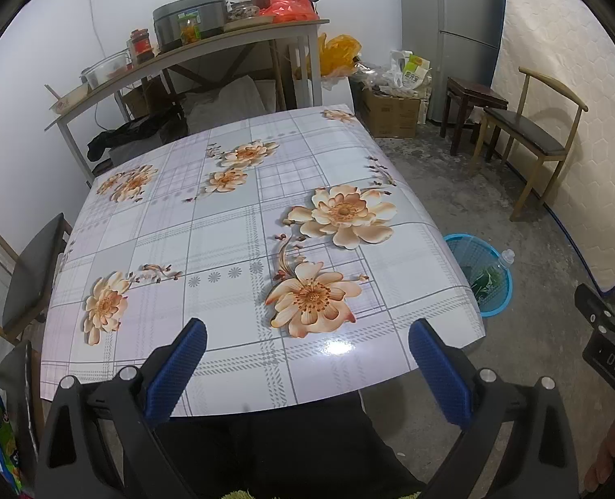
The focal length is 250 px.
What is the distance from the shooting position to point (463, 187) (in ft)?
3.405

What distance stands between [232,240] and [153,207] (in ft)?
0.639

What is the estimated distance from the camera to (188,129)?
3.382ft

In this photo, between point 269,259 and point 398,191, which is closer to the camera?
point 269,259

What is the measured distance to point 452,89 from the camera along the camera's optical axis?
104.5 centimetres

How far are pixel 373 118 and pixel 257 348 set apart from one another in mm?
1476

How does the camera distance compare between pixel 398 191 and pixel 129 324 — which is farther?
pixel 398 191

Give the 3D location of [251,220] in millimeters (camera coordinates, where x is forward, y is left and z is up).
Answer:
(312, 72, 38)

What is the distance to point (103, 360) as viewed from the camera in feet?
0.637

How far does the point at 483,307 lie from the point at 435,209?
0.528 meters

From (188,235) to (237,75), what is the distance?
1602 millimetres

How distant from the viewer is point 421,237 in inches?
10.55

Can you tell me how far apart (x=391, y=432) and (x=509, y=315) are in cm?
55.0

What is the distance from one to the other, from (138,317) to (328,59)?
1.768 m

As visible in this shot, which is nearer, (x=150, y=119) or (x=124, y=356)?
(x=124, y=356)

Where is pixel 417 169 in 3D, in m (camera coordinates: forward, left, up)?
(1.146, -0.566, 0.413)

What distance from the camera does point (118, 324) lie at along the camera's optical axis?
225 millimetres

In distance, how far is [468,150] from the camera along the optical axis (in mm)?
1275

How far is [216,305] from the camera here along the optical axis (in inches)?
9.30

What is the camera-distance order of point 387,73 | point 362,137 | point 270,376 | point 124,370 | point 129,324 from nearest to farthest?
point 124,370 → point 270,376 → point 129,324 → point 362,137 → point 387,73

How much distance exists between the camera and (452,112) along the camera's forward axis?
1269 millimetres

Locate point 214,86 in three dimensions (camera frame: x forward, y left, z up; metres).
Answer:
(1.313, 0.614, 1.085)

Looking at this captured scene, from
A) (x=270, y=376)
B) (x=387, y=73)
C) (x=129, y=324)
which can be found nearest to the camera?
(x=270, y=376)
